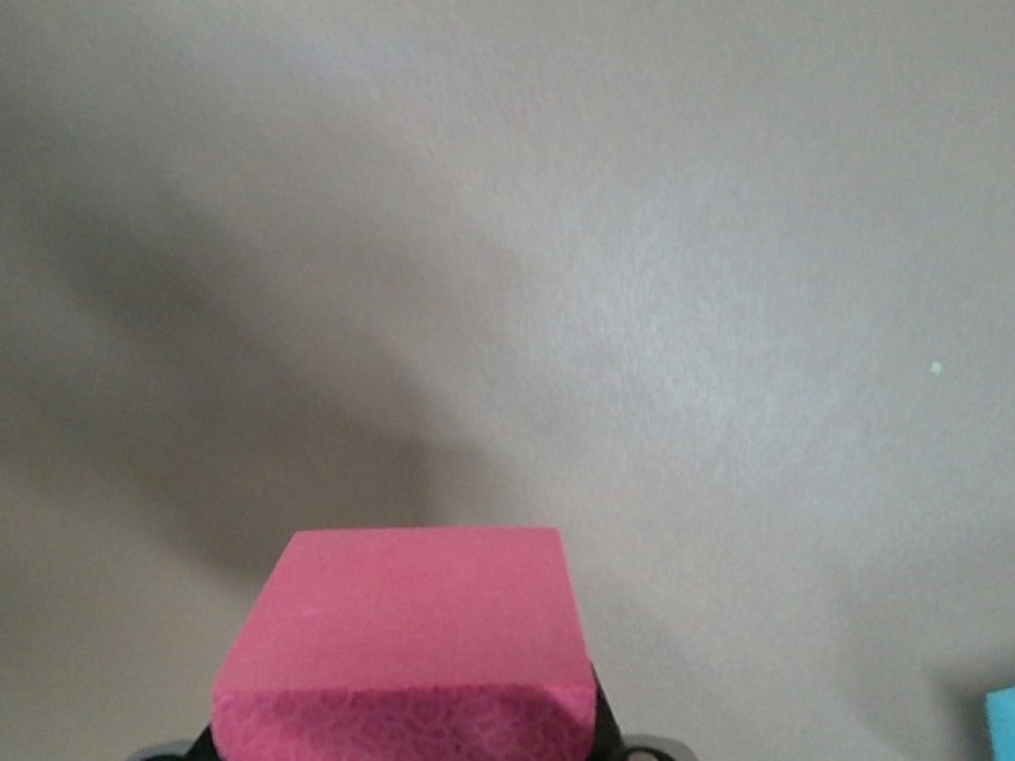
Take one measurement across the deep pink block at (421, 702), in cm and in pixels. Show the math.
Real size ≈ 5.8 cm
Opposite edges: (215, 702), (594, 702)
Apparent size = 594 - 215 = 379 px
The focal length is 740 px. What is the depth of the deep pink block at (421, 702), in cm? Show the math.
Distance from the camera = focal length · real size / apparent size = 740 · 5.8 / 379 = 11.3 cm
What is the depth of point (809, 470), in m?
0.24
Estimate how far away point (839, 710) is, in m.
0.26
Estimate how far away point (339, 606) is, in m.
0.13
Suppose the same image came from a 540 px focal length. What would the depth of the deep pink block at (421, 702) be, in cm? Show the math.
Distance from the camera = focal length · real size / apparent size = 540 · 5.8 / 379 = 8.3 cm
